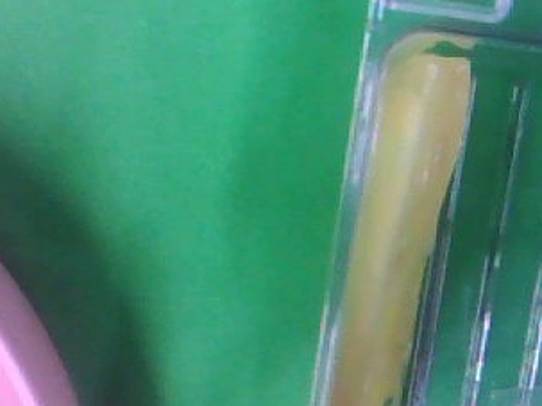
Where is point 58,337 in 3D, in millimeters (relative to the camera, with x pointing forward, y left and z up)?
(216, 50, -31)

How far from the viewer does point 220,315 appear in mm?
208

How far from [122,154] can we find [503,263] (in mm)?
88

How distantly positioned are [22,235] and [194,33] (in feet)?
0.208

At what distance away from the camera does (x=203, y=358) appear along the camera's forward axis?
0.210 m

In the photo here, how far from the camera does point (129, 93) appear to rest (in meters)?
0.204

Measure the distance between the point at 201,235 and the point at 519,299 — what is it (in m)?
0.071

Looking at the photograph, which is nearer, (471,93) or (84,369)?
(471,93)

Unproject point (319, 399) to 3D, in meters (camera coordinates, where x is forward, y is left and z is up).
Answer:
(0.202, -0.011, -0.043)

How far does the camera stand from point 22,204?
214 mm

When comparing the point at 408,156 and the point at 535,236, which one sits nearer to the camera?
the point at 408,156

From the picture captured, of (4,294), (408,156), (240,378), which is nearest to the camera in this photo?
(408,156)

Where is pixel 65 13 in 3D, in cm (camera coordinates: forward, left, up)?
(20.4, 4.7, 4.4)

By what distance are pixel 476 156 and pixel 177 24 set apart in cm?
7.2

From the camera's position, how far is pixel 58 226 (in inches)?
8.37

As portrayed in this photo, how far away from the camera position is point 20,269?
216mm

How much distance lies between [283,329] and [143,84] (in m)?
0.064

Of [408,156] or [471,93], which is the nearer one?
[408,156]

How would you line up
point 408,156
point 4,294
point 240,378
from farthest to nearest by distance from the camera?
point 240,378, point 4,294, point 408,156

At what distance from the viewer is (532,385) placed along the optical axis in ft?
0.642

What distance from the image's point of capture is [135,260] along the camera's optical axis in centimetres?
21.0

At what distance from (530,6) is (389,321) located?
7.4 centimetres

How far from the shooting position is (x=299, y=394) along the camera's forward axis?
0.677ft
